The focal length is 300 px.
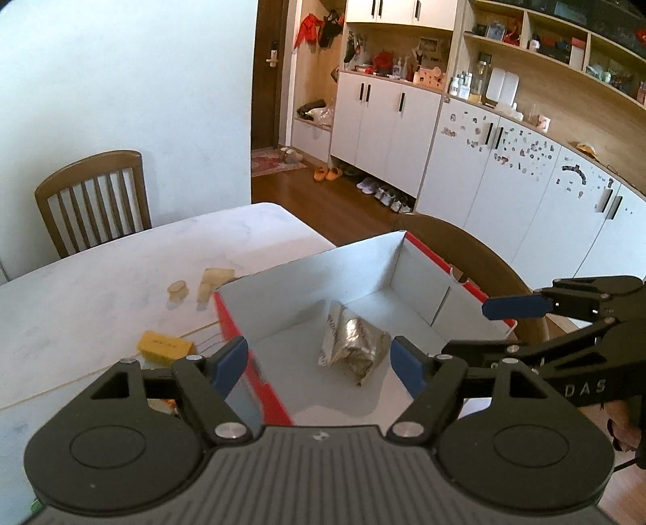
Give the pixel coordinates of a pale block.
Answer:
[214, 281]

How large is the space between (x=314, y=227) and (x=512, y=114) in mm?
1533

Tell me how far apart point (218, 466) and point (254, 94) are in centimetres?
316.3

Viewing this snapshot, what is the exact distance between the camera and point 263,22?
2124mm

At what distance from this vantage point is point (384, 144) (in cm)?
210.7

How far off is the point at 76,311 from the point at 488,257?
76.6 cm

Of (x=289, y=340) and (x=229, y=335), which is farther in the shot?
(x=289, y=340)

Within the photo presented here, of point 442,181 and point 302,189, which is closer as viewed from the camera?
point 442,181

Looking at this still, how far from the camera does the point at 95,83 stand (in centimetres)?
69.2

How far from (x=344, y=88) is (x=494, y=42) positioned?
1.306 meters

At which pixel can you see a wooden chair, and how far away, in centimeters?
(93, 202), 92.3 centimeters

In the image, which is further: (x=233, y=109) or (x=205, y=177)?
(x=205, y=177)

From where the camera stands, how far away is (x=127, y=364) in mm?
86

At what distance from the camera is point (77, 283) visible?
1.337 feet

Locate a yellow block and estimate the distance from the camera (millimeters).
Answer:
(164, 345), 321 millimeters

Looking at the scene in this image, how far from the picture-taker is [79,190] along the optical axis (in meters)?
0.851

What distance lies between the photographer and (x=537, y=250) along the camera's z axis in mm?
1458

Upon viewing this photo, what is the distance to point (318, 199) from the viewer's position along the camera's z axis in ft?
7.767

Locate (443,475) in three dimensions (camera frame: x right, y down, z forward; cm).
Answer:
(2.3, 3.8, 4.4)

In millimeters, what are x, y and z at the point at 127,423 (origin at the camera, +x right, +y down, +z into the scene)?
(-44, 35, 52)

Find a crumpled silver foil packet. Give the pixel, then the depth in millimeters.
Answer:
(351, 343), 336 millimeters

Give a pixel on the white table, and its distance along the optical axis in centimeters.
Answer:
[101,291], 40.6 centimeters
